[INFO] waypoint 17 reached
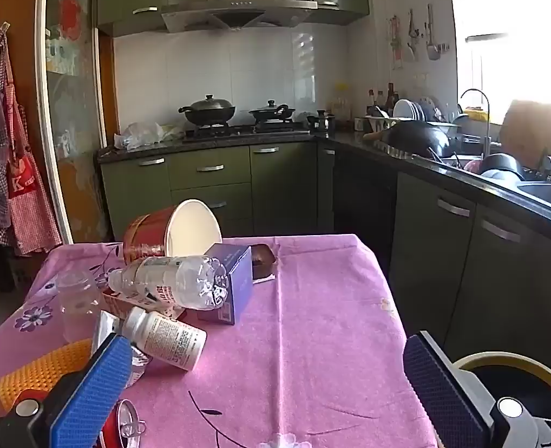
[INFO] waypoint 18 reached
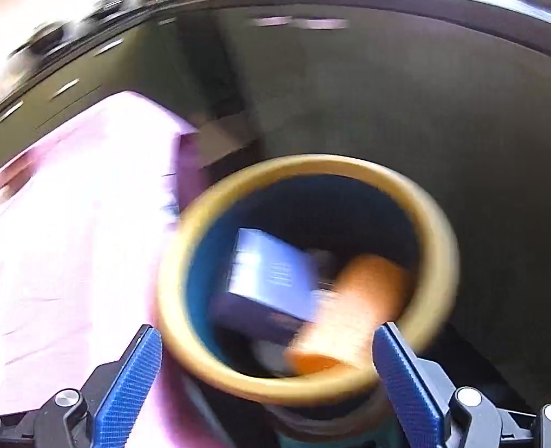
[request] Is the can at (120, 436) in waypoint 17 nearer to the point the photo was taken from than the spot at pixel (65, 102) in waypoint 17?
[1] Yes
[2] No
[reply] 1
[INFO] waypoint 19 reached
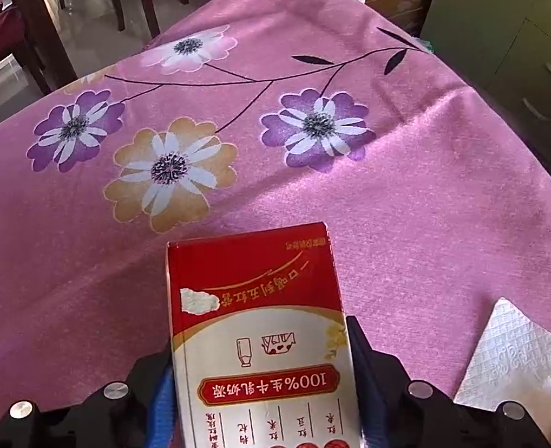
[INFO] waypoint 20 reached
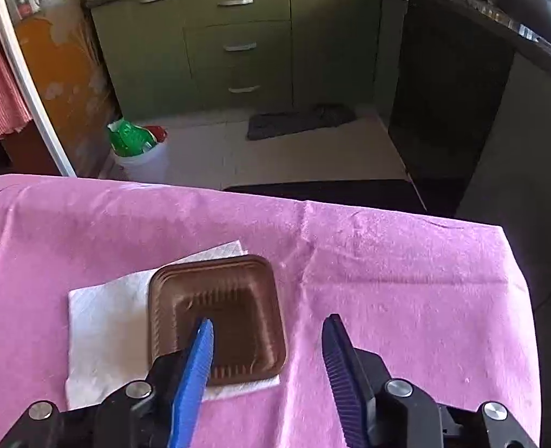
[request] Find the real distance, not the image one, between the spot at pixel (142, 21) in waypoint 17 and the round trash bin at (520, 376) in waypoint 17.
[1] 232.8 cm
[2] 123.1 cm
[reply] 1
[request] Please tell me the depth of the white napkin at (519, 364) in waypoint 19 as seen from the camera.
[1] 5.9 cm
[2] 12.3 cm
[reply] 2
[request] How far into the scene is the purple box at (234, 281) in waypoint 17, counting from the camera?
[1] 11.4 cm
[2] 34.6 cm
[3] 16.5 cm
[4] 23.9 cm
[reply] 2
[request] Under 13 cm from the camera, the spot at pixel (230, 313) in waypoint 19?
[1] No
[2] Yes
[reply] 2
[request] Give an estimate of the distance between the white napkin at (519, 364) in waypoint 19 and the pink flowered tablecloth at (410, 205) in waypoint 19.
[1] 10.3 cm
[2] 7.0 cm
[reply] 1
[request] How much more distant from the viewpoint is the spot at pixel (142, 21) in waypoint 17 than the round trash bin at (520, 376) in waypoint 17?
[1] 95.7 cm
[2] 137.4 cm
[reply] 2
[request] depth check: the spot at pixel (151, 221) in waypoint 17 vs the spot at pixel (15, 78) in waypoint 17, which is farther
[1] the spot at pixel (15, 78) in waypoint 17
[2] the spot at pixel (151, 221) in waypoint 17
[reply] 1
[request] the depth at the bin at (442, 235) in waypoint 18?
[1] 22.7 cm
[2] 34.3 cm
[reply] 1
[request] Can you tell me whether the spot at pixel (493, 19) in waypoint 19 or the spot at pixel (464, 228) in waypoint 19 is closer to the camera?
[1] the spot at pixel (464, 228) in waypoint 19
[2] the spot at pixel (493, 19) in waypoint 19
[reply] 1
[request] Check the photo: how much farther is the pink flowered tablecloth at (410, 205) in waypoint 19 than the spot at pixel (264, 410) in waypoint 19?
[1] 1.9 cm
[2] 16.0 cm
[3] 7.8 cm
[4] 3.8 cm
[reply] 3
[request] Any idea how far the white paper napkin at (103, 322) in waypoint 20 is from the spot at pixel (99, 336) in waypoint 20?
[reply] 1.0 cm
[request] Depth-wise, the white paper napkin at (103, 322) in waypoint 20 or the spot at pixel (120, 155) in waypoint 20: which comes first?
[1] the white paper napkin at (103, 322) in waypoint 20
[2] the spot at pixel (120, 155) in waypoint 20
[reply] 1
